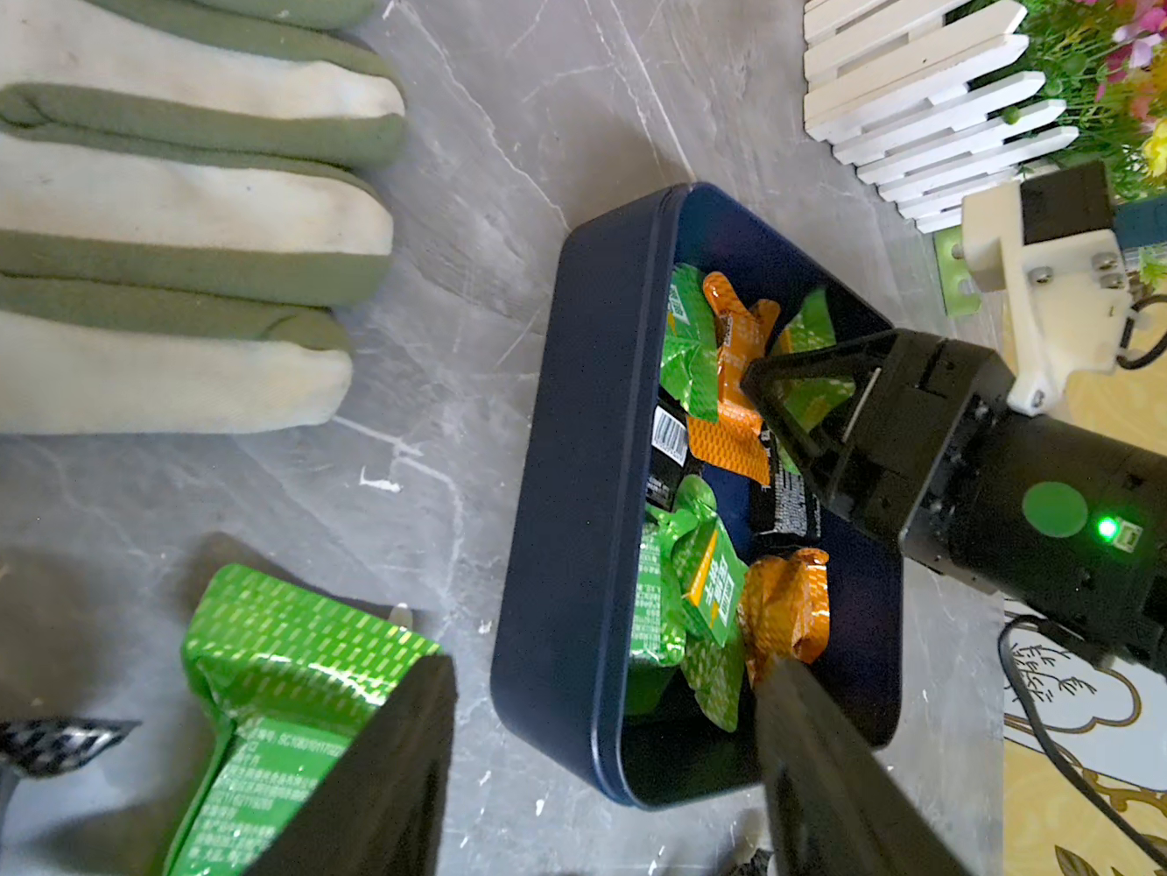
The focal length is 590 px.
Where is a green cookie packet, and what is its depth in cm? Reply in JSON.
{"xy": [689, 331], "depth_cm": 24.7}
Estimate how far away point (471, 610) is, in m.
0.196
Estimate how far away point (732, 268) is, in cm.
26.7
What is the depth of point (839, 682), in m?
0.279
